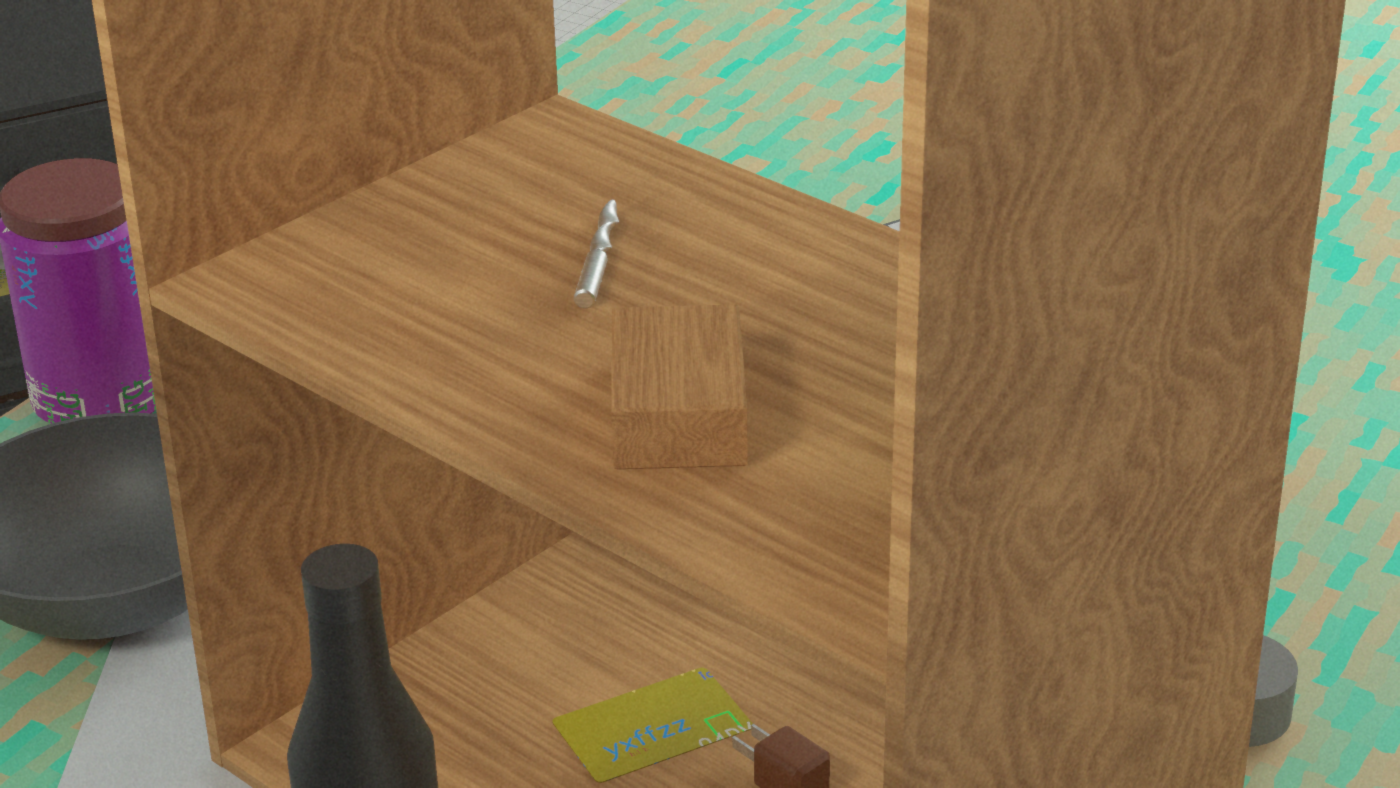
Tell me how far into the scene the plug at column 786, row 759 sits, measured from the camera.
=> 3.9 feet
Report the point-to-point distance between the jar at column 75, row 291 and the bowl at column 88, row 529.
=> 0.5 feet
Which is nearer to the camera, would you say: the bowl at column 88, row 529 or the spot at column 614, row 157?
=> The spot at column 614, row 157
